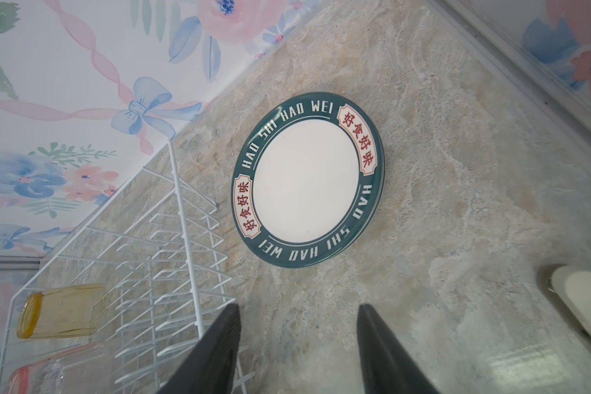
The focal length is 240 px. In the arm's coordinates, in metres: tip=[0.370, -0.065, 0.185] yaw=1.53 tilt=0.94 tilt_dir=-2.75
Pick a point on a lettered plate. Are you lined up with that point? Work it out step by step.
Lettered plate: pixel (310, 164)
Going straight down, the gripper lands at: (382, 292)
Offset right in the picture ≈ -0.068 m
Offset up in the picture ≈ 0.137 m
Picture right, in the arm's axes = (cos(yaw), sin(yaw)) = (cos(1.53), sin(1.53)) = (0.041, 0.999)
Picture up, in the arm's axes = (-sin(yaw), cos(yaw)) = (-0.999, 0.041)
Move = offset right · picture right + offset up · picture up = -0.068 · (0.041, 0.999) + 0.137 · (-0.999, 0.041) = (-0.140, -0.062) m
Target = tip + move = (0.370, -0.065) + (-0.140, -0.062) = (0.230, -0.127) m
Distance to move = √((-0.140)² + (-0.062)²) = 0.153 m
Lined up (within 0.02 m)? 0.153 ≥ 0.02, so no
